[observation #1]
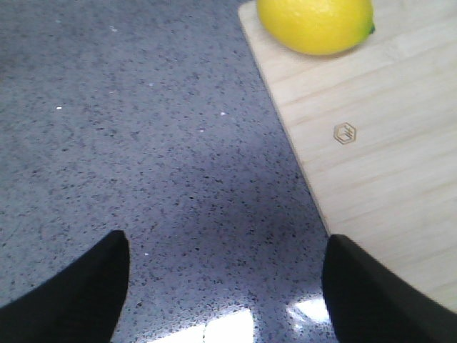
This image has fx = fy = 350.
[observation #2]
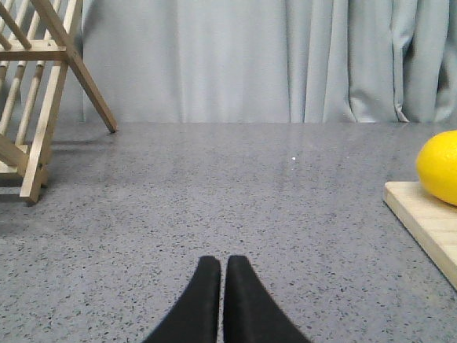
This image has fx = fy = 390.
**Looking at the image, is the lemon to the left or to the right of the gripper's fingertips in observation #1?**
right

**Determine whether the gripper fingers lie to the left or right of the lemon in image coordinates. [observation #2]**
left

